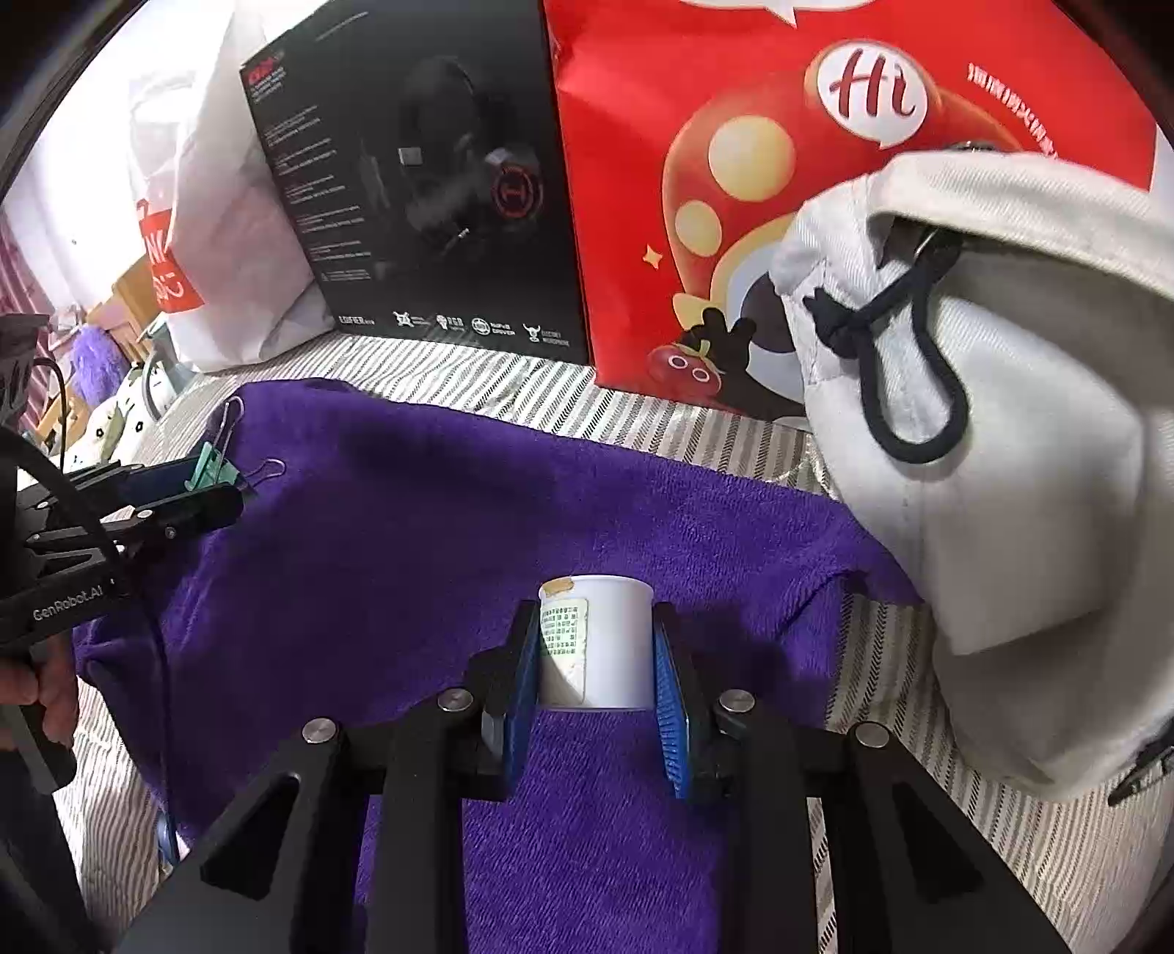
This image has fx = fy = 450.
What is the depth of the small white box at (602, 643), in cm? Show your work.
Real span ≈ 2.6 cm
Edge pixels: (541, 643), (652, 643)
Span in the image = 652 - 541 = 111 px
Depth = focal length × real span / span in the image = 450 × 2.6 / 111 = 10.5 cm
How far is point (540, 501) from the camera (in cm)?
16.7
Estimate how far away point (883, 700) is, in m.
0.127
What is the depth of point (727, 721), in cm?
7.1
